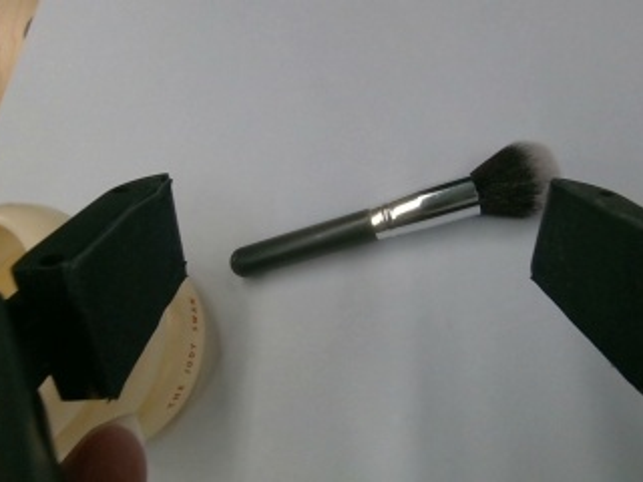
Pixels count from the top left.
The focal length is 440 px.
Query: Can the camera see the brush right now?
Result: Yes.
